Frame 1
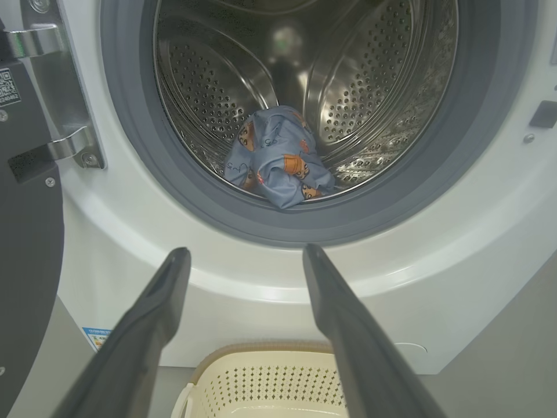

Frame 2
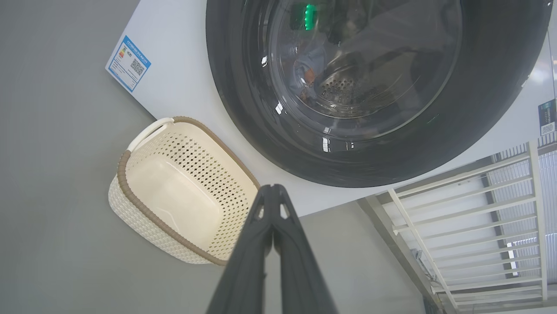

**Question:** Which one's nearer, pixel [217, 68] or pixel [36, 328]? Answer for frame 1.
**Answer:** pixel [36, 328]

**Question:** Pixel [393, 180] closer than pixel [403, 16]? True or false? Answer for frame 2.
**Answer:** False

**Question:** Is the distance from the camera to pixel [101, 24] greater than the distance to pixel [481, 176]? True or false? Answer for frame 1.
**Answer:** False

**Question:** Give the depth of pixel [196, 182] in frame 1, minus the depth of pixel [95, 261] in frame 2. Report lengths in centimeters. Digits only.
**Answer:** -5.3

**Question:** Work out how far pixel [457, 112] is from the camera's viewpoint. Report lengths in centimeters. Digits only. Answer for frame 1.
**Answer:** 25.4

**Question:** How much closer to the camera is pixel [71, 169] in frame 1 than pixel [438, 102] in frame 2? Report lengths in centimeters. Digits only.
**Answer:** 9.4

